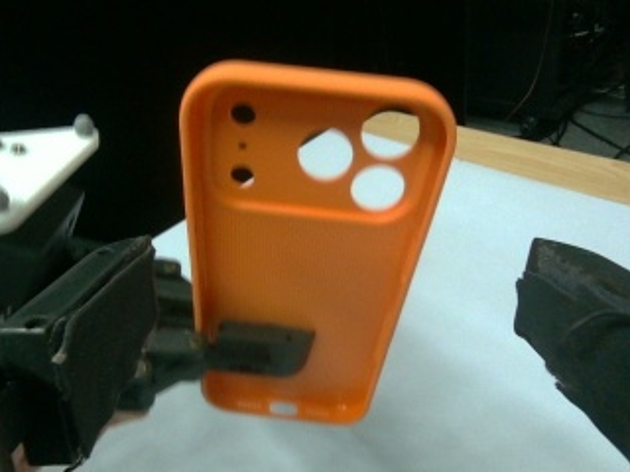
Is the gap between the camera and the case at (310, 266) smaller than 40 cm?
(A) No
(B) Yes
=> B
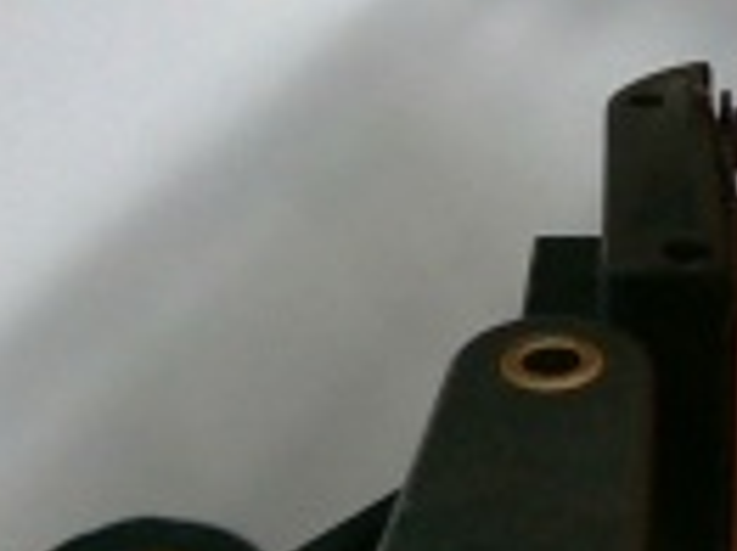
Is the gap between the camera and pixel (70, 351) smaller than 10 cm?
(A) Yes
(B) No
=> B
